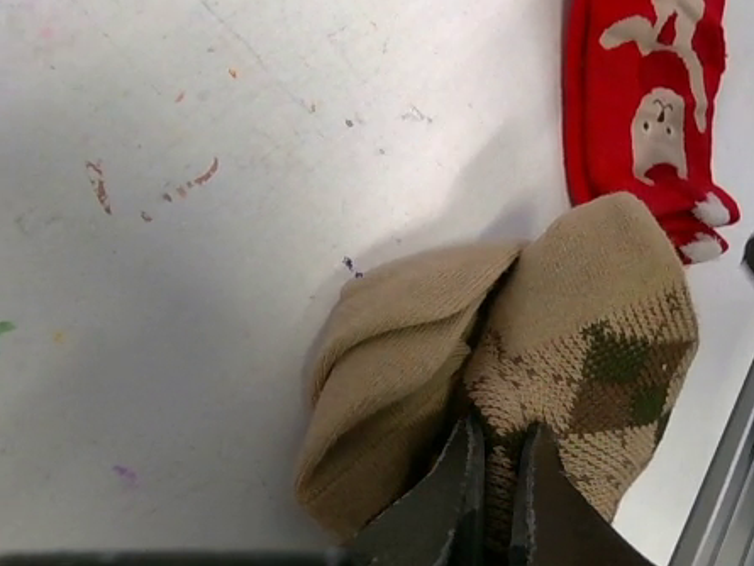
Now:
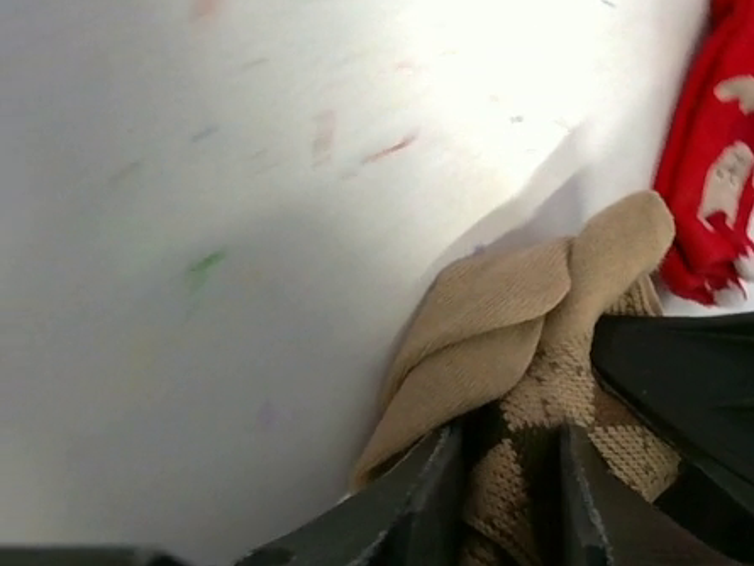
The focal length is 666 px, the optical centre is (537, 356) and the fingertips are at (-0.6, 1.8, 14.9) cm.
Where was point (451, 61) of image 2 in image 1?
[239, 81]
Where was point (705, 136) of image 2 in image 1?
[607, 91]
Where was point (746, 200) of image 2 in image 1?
[694, 146]
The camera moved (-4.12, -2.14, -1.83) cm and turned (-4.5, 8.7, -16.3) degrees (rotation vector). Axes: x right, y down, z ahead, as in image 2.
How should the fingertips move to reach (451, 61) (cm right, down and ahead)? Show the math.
In image 1: (239, 81)
Lens distortion: small
Without the rotation = (239, 81) rotated by (4.5, -8.7, 16.3) degrees = (205, -104)
Parallax in x = 205 − 451 = -246 px
Pixels from centre = 205 − 537 = -332 px
Depth = (focal length × move right − pixels from centre × move ahead) / parallax = (666 × (-4.12) − (-332) × (-1.83)) / (-246) = (-2743.92 − 607.56) / (-246) = -3351.48 / (-246) = 13.6 cm
Right of the camera = (x − centre x) × depth / focal length = (451 − 537) × 13.6 / 666 = -1.8 cm
Down from the camera = (y − centre y) × depth / focal length = (61 − 356) × 13.6 / 666 = -6.0 cm
From the fingertips = (right, down, depth) − fingertips = (-1.8, -6.0, 13.6) − (-0.6, 1.8, 14.9) = (-1.2, -7.8, -1.3) cm
Would the fingertips close on that exact spot? no
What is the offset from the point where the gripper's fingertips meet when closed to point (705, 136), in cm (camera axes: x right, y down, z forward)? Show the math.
In image 1: (607, 91)
Lens distortion: small
Without the rotation = (607, 91) rotated by (4.5, -8.7, 16.3) degrees = (588, 50)
Parallax in x = 588 − 705 = -117 px
Pixels from centre = 588 − 537 = 51 px
Depth = (focal length × move right − pixels from centre × move ahead) / parallax = (666 × (-4.12) − 51 × (-1.83)) / (-117) = (-2743.92 − (-93.33)) / (-117) = -2650.59 / (-117) = 22.7 cm
Right of the camera = (x − centre x) × depth / focal length = (705 − 537) × 22.7 / 666 = 5.7 cm
Down from the camera = (y − centre y) × depth / focal length = (136 − 356) × 22.7 / 666 = -7.5 cm
From the fingertips = (right, down, depth) − fingertips = (5.7, -7.5, 22.7) − (-0.6, 1.8, 14.9) = (6.3, -9.3, 7.8) cm
Would the fingertips close on that exact spot? no
